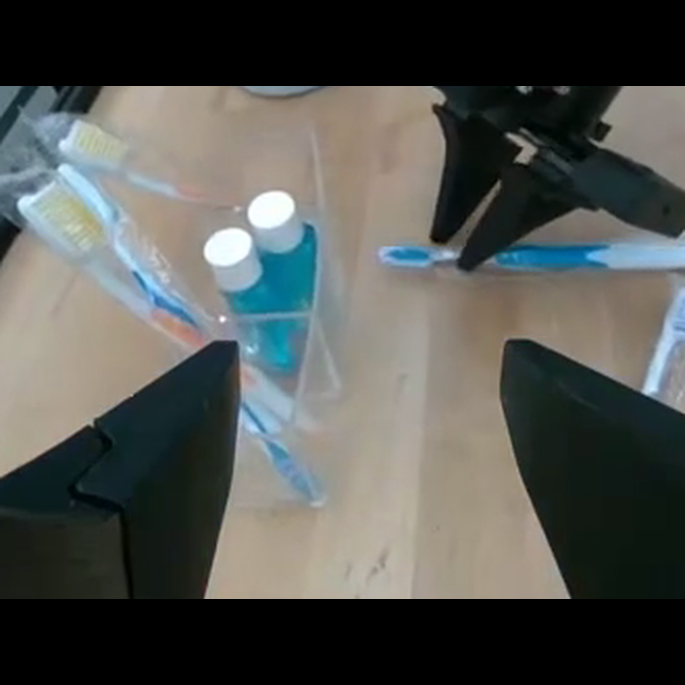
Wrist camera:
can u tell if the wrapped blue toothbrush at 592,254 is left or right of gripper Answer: right
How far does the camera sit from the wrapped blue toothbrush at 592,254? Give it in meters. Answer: approximately 0.365 m
